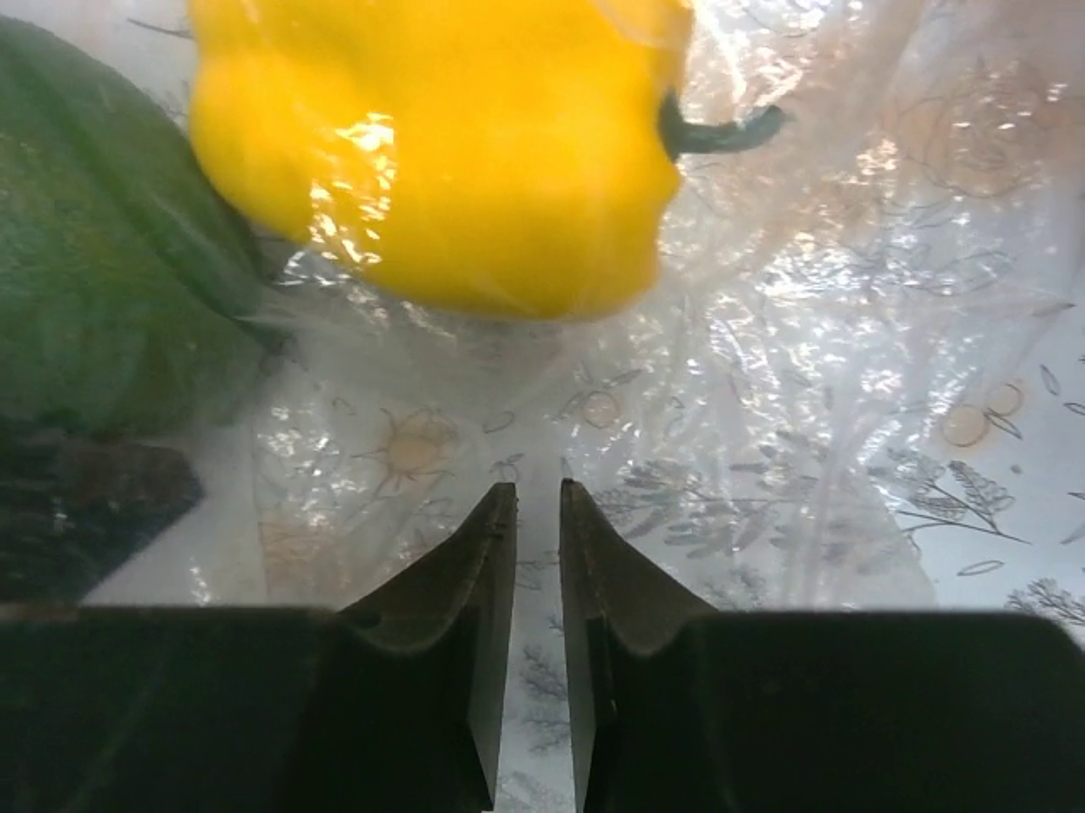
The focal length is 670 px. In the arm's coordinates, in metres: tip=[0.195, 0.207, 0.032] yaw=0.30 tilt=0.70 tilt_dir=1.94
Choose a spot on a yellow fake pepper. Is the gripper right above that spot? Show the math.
Yellow fake pepper: pixel (468, 151)
Going straight down, the gripper lands at: (543, 475)
Offset right in the image: about -0.007 m
Offset up in the image: about 0.066 m
Image right, in the arm's axes = (cos(yaw), sin(yaw)) = (cos(0.30), sin(0.30)) = (0.955, 0.296)
Image up, in the arm's axes = (-sin(yaw), cos(yaw)) = (-0.296, 0.955)
Move = offset right * image right + offset up * image up = -0.007 * (0.955, 0.296) + 0.066 * (-0.296, 0.955) = (-0.026, 0.061) m
Target = tip + move = (0.195, 0.207) + (-0.026, 0.061) = (0.169, 0.268) m
Length of the move = sqrt((-0.026)^2 + 0.061^2) = 0.066 m
Lined up (within 0.02 m)? 0.066 >= 0.02, so no
